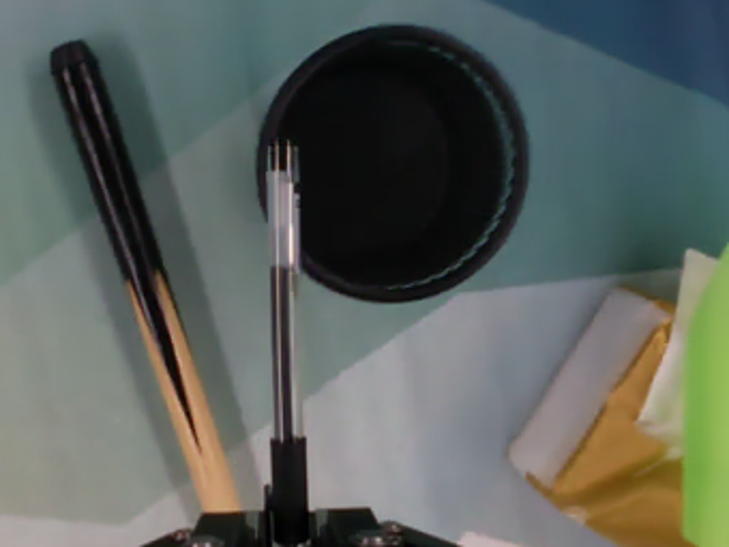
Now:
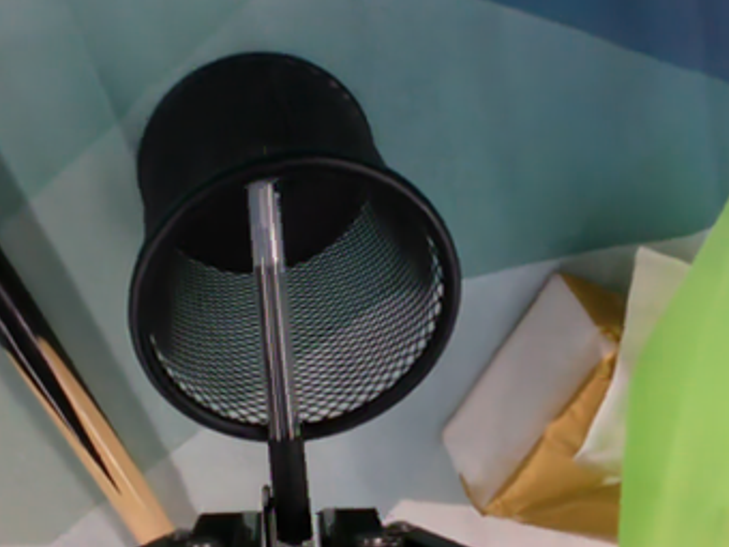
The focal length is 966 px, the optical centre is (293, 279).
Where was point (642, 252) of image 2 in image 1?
[689, 253]
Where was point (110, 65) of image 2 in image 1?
[250, 51]
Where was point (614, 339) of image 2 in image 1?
[668, 311]
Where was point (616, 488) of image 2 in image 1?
[678, 469]
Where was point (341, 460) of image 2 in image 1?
[411, 467]
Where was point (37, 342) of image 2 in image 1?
[156, 279]
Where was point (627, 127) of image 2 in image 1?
[669, 155]
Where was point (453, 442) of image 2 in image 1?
[520, 454]
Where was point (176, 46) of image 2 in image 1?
[303, 41]
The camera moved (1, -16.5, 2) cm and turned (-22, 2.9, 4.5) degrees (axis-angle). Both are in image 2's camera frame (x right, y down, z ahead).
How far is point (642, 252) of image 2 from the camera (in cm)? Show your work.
Same point in image 1: (689, 253)
Lens distortion: small
Without the rotation = (689, 253) rotated by (22, -2.9, -4.5) degrees = (648, -170)
Parallax in y = -170 − 252 = -422 px
Pixels from centre = -170 − 279 = -449 px
Depth = (focal length × move down − pixels from centre × move ahead) / parallax = (966 × (-16.5) − (-449) × 2) / (-422) = (-15939 − (-898)) / (-422) = -15041 / (-422) = 35.6 cm
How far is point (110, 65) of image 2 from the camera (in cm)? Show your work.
Same point in image 1: (250, 51)
Lens distortion: small
Without the rotation = (250, 51) rotated by (22, -2.9, -4.5) degrees = (149, -399)
Parallax in y = -399 − 65 = -464 px
Pixels from centre = -399 − 279 = -678 px
Depth = (focal length × move down − pixels from centre × move ahead) / parallax = (966 × (-16.5) − (-678) × 2) / (-464) = (-15939 − (-1356)) / (-464) = -14583 / (-464) = 31.4 cm
